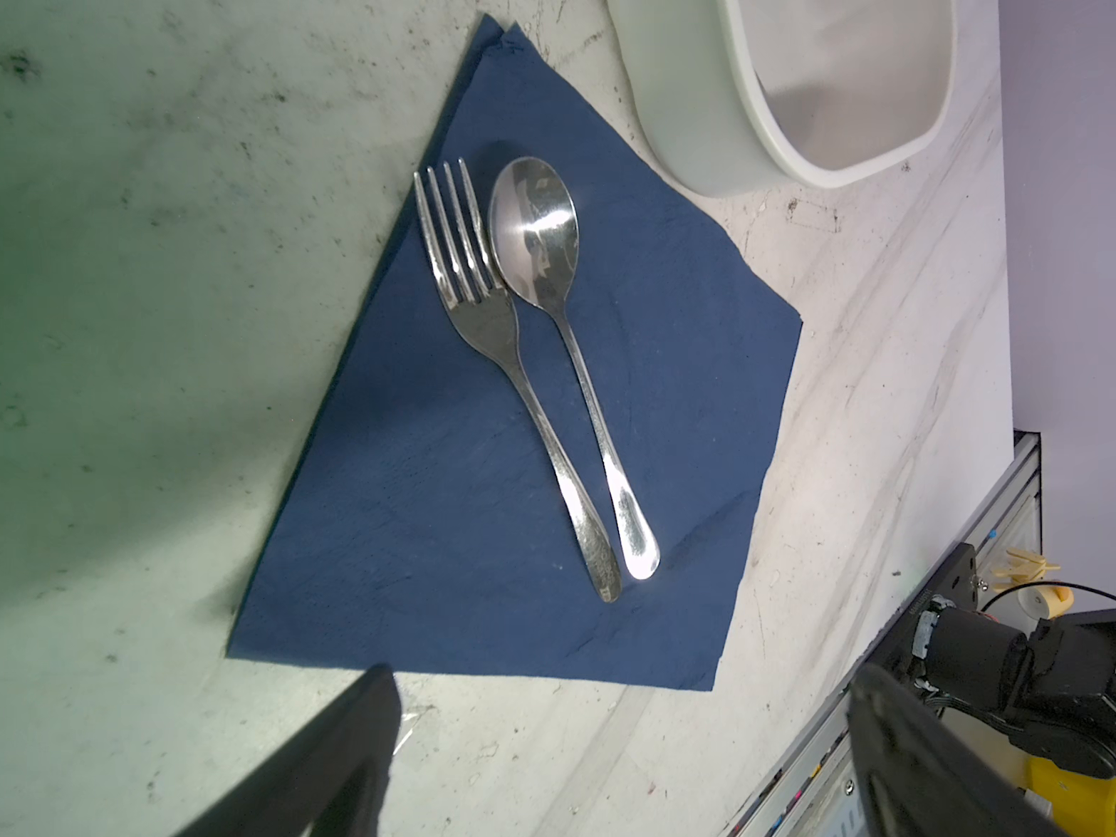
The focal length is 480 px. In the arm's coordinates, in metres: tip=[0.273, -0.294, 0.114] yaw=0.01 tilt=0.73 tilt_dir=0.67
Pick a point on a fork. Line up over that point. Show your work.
Fork: at (506, 355)
Where the gripper would land: (470, 565)
Offset right in the picture ≈ 0.013 m
Offset up in the picture ≈ 0.070 m
Picture right, in the arm's axes = (cos(yaw), sin(yaw)) = (cos(0.01), sin(0.01)) = (1.000, 0.010)
Picture up, in the arm's axes = (-sin(yaw), cos(yaw)) = (-0.010, 1.000)
Move = offset right · picture right + offset up · picture up = 0.013 · (1.000, 0.010) + 0.070 · (-0.010, 1.000) = (0.012, 0.070) m
New position = tip + move = (0.273, -0.294) + (0.012, 0.070) = (0.285, -0.224) m
Distance to move = √(0.012² + 0.070²) = 0.071 m
Lined up before the move (within 0.02 m)? 0.071 ≥ 0.02, so no
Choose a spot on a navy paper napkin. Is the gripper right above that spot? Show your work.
Navy paper napkin: at (416, 481)
Where the gripper would land: (470, 565)
Offset right in the picture ≈ -0.018 m
Offset up in the picture ≈ 0.030 m
Picture right, in the arm's axes = (cos(yaw), sin(yaw)) = (cos(0.01), sin(0.01)) = (1.000, 0.010)
Picture up, in the arm's axes = (-sin(yaw), cos(yaw)) = (-0.010, 1.000)
Move = offset right · picture right + offset up · picture up = -0.018 · (1.000, 0.010) + 0.030 · (-0.010, 1.000) = (-0.018, 0.030) m
New position = tip + move = (0.273, -0.294) + (-0.018, 0.030) = (0.255, -0.264) m
Distance to move = √((-0.018)² + 0.030²) = 0.035 m
Lined up (within 0.02 m)? 0.035 ≥ 0.02, so no
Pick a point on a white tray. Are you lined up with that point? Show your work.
White tray: at (698, 111)
Where the gripper would land: (470, 565)
Offset right in the picture ≈ 0.072 m
Offset up in the picture ≈ 0.152 m
Picture right, in the arm's axes = (cos(yaw), sin(yaw)) = (cos(0.01), sin(0.01)) = (1.000, 0.010)
Picture up, in the arm's axes = (-sin(yaw), cos(yaw)) = (-0.010, 1.000)
Move = offset right · picture right + offset up · picture up = 0.072 · (1.000, 0.010) + 0.152 · (-0.010, 1.000) = (0.070, 0.153) m
New position = tip + move = (0.273, -0.294) + (0.070, 0.153) = (0.343, -0.141) m
Distance to move = √(0.070² + 0.153²) = 0.168 m
Lined up (within 0.02 m)? 0.168 ≥ 0.02, so no
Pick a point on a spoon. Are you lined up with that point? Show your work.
Spoon: at (536, 221)
Where the gripper would land: (470, 565)
Offset right in the picture ≈ 0.022 m
Offset up in the picture ≈ 0.114 m
Picture right, in the arm's axes = (cos(yaw), sin(yaw)) = (cos(0.01), sin(0.01)) = (1.000, 0.010)
Picture up, in the arm's axes = (-sin(yaw), cos(yaw)) = (-0.010, 1.000)
Move = offset right · picture right + offset up · picture up = 0.022 · (1.000, 0.010) + 0.114 · (-0.010, 1.000) = (0.021, 0.114) m
New position = tip + move = (0.273, -0.294) + (0.021, 0.114) = (0.294, -0.180) m
Distance to move = √(0.021² + 0.114²) = 0.116 m
Lined up (within 0.02 m)? 0.116 ≥ 0.02, so no
